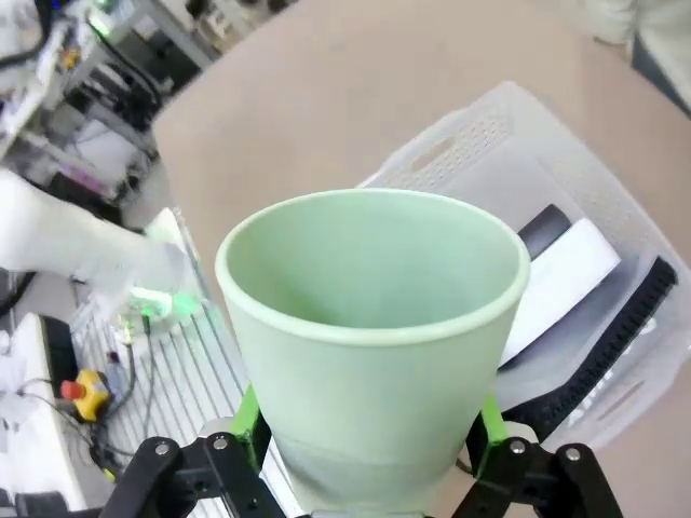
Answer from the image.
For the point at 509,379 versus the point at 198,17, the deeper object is the point at 198,17.
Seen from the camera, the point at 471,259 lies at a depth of 11.2 cm.
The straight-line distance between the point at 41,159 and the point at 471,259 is 256.2 cm.
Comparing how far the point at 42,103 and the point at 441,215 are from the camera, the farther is the point at 42,103.
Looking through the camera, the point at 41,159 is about 175.1 cm away.
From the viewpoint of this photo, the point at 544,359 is 25.2 cm away.
